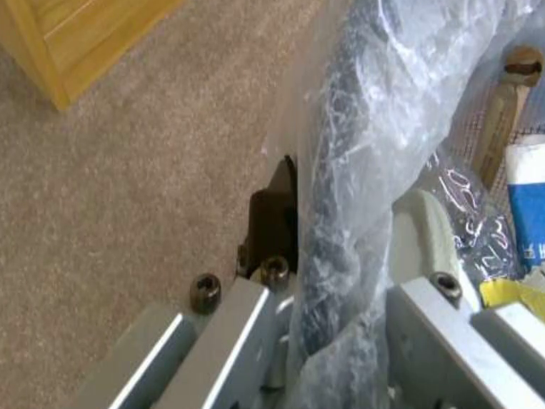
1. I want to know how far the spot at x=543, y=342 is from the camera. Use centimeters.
7.7 cm
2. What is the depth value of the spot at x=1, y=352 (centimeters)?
34.4 cm
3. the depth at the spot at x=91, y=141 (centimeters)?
43.0 cm
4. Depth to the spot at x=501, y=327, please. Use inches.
3.2 in
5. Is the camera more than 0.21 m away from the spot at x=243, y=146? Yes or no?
yes
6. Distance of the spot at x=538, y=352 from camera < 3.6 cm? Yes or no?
no
